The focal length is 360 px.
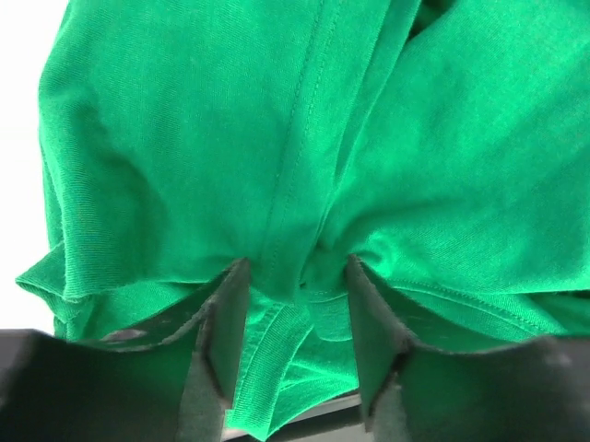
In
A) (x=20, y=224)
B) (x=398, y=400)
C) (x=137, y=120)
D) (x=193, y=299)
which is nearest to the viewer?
(x=398, y=400)

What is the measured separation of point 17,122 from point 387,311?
0.146 meters

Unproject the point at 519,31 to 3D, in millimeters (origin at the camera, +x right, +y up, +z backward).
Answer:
(71, 61, -115)

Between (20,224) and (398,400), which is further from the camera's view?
(20,224)

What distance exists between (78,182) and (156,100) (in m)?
0.038

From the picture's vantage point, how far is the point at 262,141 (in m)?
0.132

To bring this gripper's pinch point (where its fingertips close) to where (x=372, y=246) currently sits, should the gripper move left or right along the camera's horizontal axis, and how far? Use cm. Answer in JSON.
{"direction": "right", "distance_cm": 3.1}

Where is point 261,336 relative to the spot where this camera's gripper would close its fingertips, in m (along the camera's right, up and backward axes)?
(-0.017, -0.036, -0.024)

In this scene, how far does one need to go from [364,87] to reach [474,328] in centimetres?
11.7

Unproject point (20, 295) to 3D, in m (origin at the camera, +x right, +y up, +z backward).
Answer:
(-0.123, -0.032, -0.157)

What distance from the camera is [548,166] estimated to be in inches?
5.14

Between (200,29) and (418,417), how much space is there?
0.128 meters

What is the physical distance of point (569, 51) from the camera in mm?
116

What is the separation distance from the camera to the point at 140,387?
0.051m

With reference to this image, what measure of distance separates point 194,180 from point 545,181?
13.0cm

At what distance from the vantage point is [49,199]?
129 millimetres

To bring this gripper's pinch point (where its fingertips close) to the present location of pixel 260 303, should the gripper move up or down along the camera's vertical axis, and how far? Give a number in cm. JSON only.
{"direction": "down", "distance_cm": 1.9}

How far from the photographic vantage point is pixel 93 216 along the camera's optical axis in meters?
0.114

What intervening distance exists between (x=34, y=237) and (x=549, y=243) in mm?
204

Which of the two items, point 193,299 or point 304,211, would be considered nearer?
point 193,299

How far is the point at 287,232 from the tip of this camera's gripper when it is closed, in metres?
0.016

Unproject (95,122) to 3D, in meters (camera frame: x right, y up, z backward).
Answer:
(-0.067, 0.033, -0.118)

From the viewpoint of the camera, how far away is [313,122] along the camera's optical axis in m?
0.126

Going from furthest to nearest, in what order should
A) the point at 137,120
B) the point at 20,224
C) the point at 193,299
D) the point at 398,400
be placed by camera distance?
1. the point at 20,224
2. the point at 137,120
3. the point at 193,299
4. the point at 398,400

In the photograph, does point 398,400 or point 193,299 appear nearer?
point 398,400

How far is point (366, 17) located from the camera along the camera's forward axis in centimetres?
11.6

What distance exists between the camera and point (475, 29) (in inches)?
4.56
